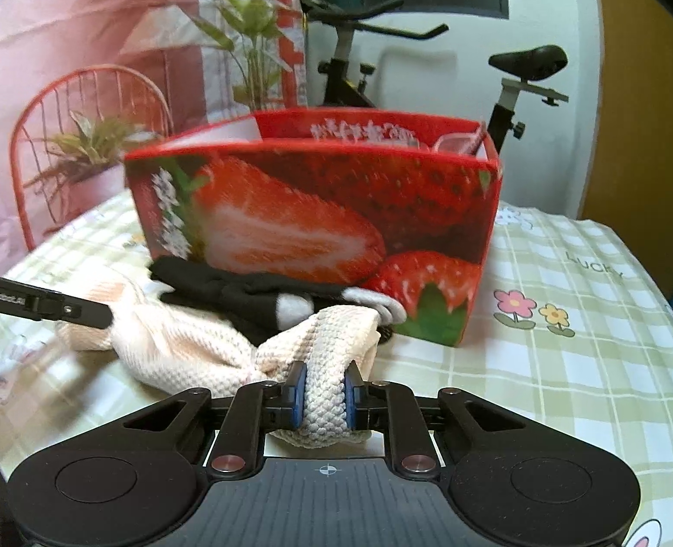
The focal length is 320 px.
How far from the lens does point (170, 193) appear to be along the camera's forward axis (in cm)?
24.0

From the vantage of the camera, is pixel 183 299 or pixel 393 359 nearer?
pixel 393 359

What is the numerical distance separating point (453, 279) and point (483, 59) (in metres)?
1.204

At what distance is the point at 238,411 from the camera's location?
0.239ft

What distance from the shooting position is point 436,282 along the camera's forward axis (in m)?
0.192

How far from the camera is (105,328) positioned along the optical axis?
193mm

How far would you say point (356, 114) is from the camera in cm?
36.7

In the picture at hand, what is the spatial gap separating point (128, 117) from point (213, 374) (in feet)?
2.365

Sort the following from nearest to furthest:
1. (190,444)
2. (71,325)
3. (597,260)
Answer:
(190,444) → (71,325) → (597,260)

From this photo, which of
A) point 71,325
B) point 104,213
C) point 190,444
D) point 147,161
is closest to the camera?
point 190,444

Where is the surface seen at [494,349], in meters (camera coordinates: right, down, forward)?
(0.115, 0.053, 0.210)

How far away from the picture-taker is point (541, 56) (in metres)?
0.564

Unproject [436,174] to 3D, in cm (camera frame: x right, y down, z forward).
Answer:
(5.2, -5.2, 15.8)

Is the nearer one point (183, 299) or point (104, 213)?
point (183, 299)

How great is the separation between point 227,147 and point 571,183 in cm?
111.8

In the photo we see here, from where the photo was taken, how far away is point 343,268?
0.699 feet

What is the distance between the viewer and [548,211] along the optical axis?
105.6 cm

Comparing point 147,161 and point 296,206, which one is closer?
point 296,206

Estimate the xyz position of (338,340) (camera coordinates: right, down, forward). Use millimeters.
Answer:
(1, 27, 129)

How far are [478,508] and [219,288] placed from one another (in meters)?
0.224

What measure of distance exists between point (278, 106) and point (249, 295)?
2.976 feet

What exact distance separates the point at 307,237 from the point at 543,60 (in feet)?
2.785

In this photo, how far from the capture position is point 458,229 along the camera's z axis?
0.169m
